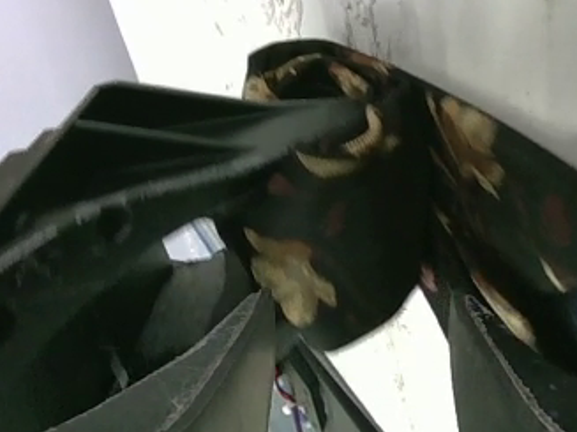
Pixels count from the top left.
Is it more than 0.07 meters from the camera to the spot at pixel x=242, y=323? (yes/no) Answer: Yes
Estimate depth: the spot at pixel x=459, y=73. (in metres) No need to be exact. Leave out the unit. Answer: 0.17
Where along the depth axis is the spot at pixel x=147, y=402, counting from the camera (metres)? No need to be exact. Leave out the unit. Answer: 0.09
